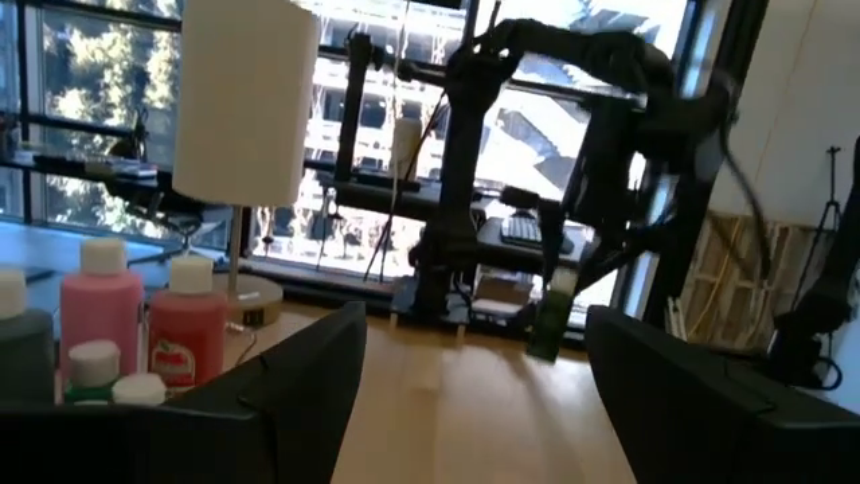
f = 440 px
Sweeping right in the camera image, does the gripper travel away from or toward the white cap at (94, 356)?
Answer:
away from
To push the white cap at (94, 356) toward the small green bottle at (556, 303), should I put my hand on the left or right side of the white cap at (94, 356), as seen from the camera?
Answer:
left
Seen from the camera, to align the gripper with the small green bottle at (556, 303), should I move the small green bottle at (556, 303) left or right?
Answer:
left
